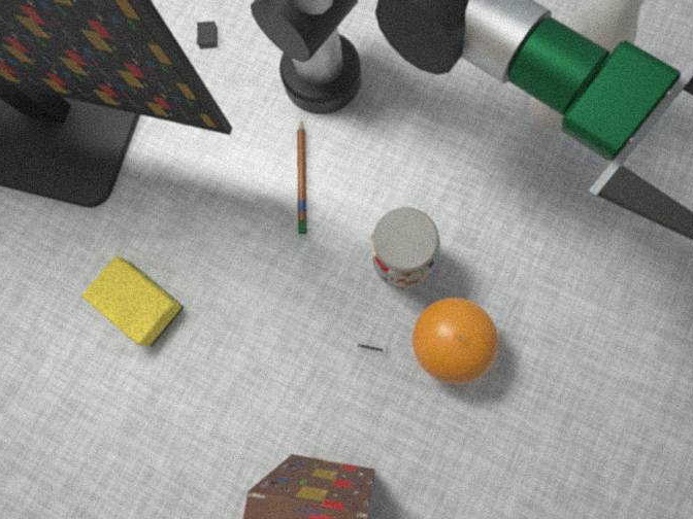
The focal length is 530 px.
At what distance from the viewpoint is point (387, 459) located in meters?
0.544

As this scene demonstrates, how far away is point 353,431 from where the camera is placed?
55.2cm

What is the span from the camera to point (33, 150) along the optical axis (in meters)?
0.638

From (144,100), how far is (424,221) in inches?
10.67

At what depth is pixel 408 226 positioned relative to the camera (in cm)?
49.3

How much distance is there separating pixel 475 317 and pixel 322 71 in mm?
306

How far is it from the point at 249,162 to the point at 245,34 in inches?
6.62

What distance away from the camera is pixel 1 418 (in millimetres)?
584

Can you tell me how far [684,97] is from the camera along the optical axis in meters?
0.599

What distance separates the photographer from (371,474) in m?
0.512

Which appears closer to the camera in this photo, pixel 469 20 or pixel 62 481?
pixel 469 20

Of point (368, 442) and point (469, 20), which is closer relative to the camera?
point (469, 20)

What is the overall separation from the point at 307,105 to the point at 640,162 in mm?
379

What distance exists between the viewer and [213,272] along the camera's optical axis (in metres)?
0.600

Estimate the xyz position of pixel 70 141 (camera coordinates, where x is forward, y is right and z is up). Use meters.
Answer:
(0.636, -0.325, 0.139)

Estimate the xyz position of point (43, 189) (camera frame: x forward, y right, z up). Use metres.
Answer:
(0.626, -0.350, 0.081)

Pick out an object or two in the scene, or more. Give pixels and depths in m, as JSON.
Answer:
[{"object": "jar", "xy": [404, 247], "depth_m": 0.489}, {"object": "pen", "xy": [301, 179], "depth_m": 0.604}, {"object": "block", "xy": [207, 35], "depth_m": 0.649}, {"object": "sponge", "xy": [132, 302], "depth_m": 0.566}]
